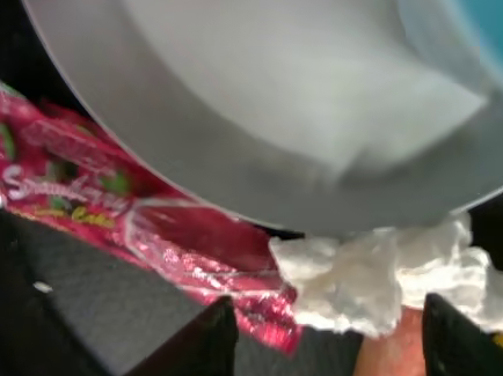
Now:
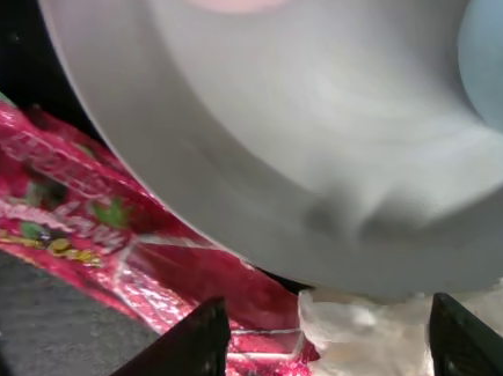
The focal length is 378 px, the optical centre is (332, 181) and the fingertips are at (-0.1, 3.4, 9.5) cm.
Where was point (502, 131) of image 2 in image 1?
[449, 78]
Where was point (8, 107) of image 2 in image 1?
[21, 101]
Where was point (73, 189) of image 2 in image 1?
[83, 165]
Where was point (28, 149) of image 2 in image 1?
[43, 135]
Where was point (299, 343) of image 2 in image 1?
[282, 281]
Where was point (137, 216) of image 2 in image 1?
[137, 184]
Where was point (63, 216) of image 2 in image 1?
[78, 188]
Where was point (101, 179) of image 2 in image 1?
[104, 155]
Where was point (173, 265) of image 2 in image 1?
[171, 222]
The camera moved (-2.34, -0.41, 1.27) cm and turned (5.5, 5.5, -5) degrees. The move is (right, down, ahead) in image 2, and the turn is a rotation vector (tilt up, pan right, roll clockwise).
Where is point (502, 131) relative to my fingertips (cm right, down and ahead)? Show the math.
Match in image 1: (449, 78)
Lens distortion: small
With the camera's turn undone = (449, 78) rotated by (-5.5, -5.5, 5) degrees = (415, 127)
Parallax in x = 415 - 502 = -87 px
Pixels from centre = 415 - 332 = 83 px
Depth = (focal length · move right - pixels from centre · move ahead) / parallax = (378 · (-2.34) - 83 · 1.27) / (-87) = (-884.52 - 105.41) / (-87) = -989.93 / (-87) = 11.4 cm
Right of the camera = (x - centre x) · depth / focal length = (502 - 332) · 11.4 / 378 = 5.1 cm
Down from the camera = (y - centre y) · depth / focal length = (131 - 181) · 11.4 / 378 = -1.5 cm
Offset = (right, down, depth) - fingertips = (5.1, -1.5, 11.4) - (-0.1, 3.4, 9.5) = (5.2, -4.9, 1.9) cm
Between the fingers? no
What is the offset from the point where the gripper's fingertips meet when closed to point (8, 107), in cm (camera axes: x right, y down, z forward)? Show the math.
Match in image 1: (21, 101)
Lens distortion: small
With the camera's turn undone = (21, 101) rotated by (-5.5, -5.5, 5) degrees = (-30, 103)
Parallax in x = -30 - 8 = -38 px
Pixels from centre = -30 - 332 = -362 px
Depth = (focal length · move right - pixels from centre · move ahead) / parallax = (378 · (-2.34) - (-362) · 1.27) / (-38) = (-884.52 - (-459.74)) / (-38) = -424.78 / (-38) = 11.2 cm
Right of the camera = (x - centre x) · depth / focal length = (8 - 332) · 11.2 / 378 = -9.6 cm
Down from the camera = (y - centre y) · depth / focal length = (107 - 181) · 11.2 / 378 = -2.2 cm
Offset = (right, down, depth) - fingertips = (-9.6, -2.2, 11.2) - (-0.1, 3.4, 9.5) = (-9.5, -5.6, 1.7) cm
Between the fingers? no
